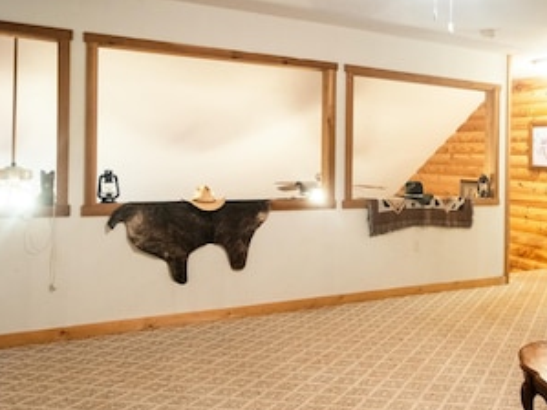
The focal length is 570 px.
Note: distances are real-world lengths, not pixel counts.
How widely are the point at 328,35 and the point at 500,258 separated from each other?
120 inches

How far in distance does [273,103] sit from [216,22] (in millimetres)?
1344

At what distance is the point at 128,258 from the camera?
13.8ft

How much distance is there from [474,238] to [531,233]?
70.0 inches

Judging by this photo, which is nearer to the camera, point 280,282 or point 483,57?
point 280,282

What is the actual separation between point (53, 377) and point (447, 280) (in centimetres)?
384

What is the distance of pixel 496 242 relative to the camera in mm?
5985

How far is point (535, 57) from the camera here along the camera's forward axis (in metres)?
5.89

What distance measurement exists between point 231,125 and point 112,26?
185cm

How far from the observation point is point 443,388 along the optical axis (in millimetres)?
3068

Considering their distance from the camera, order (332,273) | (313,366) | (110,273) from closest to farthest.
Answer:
(313,366)
(110,273)
(332,273)

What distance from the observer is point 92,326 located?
409 cm

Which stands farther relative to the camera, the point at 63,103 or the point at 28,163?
the point at 28,163

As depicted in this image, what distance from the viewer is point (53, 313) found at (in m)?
3.98

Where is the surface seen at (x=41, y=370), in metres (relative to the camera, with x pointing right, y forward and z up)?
(-1.35, 3.39, -0.97)

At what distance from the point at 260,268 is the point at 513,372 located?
2111 millimetres

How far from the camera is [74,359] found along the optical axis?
3589 mm

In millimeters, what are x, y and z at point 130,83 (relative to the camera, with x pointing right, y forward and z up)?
(-1231, 5034, 1057)

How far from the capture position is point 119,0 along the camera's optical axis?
13.5ft

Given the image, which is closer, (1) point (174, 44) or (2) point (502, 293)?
(1) point (174, 44)

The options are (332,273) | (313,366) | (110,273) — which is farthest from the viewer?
(332,273)

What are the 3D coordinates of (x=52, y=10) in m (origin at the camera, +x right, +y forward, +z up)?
(-1.48, 3.92, 1.31)

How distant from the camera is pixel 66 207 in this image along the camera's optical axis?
4.00 metres
